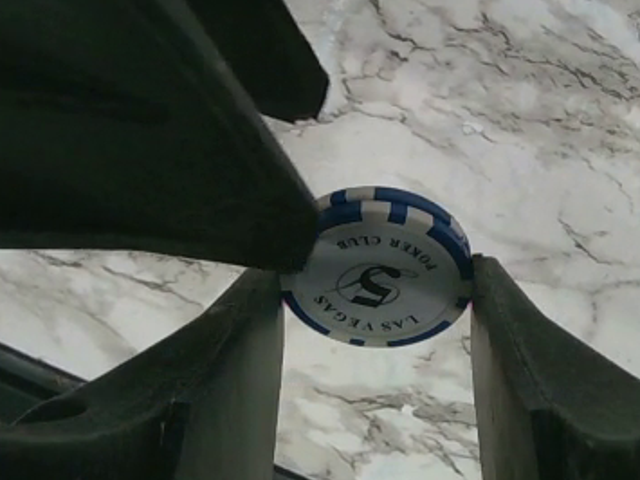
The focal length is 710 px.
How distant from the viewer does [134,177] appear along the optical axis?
114mm

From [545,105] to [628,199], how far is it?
49 millimetres

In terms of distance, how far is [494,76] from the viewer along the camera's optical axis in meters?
0.241

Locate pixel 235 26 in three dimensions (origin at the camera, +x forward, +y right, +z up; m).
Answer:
(0.145, -0.017, 0.044)

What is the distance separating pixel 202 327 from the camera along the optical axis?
0.108 metres

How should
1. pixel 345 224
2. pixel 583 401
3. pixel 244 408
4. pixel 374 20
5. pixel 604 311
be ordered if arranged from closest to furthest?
pixel 583 401 < pixel 244 408 < pixel 345 224 < pixel 374 20 < pixel 604 311

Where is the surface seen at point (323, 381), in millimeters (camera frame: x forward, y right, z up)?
(342, 3, -66)

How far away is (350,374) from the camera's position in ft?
1.098

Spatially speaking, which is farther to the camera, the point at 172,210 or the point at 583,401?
the point at 172,210

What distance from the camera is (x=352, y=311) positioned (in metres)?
0.149

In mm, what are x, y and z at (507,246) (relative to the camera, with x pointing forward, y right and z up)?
(277, 75, -3)

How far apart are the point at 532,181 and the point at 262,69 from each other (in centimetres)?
14.3

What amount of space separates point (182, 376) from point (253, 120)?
0.043 m

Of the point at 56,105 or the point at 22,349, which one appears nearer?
the point at 56,105

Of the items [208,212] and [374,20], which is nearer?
[208,212]

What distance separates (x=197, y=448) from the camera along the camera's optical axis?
3.10 inches

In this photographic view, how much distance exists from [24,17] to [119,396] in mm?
49

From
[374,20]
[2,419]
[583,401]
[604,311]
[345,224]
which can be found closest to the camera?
[583,401]

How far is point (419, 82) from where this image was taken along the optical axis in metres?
0.250

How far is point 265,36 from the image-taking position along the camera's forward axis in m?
0.147

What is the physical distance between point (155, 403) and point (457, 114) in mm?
195

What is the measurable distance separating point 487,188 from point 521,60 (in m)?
0.052

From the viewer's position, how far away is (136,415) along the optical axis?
0.075 m
